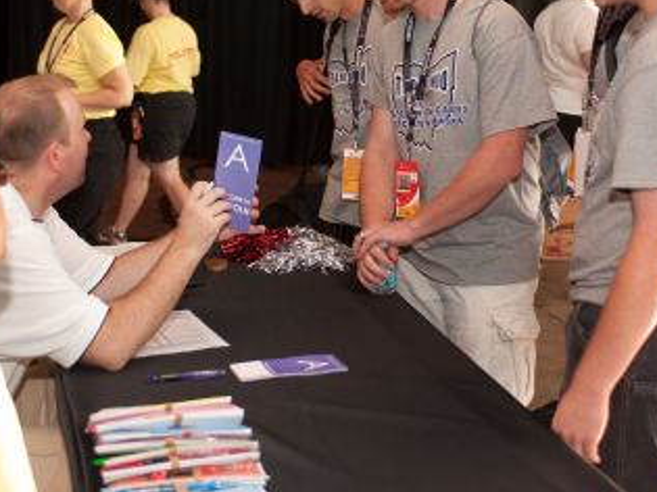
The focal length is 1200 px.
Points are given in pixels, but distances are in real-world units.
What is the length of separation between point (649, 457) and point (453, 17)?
1.17m

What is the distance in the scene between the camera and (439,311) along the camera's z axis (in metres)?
2.82

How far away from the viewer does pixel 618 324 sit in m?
1.80

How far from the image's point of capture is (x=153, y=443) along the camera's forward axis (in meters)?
1.77

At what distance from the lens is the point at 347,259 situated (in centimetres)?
299

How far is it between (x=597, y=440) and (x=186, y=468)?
0.62m

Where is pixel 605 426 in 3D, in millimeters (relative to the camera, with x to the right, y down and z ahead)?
(445, 289, 1936)

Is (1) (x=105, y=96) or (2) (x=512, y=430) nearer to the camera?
(2) (x=512, y=430)

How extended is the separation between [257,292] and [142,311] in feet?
1.89

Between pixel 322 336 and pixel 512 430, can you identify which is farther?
pixel 322 336

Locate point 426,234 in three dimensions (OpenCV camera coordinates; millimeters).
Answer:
(214, -25, 2612)

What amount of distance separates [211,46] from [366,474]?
777 cm

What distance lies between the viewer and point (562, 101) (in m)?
5.58

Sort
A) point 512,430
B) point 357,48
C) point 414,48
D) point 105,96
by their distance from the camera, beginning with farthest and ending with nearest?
point 105,96 > point 357,48 > point 414,48 > point 512,430

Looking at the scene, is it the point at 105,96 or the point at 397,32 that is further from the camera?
the point at 105,96

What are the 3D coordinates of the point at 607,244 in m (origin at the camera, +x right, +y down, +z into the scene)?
(0.48, 0.00, 2.05)

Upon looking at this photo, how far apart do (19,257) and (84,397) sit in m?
0.28

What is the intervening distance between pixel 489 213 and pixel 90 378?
3.40ft

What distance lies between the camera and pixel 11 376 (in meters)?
2.22

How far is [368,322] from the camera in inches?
97.1

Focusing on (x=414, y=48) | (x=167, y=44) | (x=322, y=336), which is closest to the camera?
(x=322, y=336)

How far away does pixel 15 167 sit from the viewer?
7.41 ft

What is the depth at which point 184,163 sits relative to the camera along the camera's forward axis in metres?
9.04
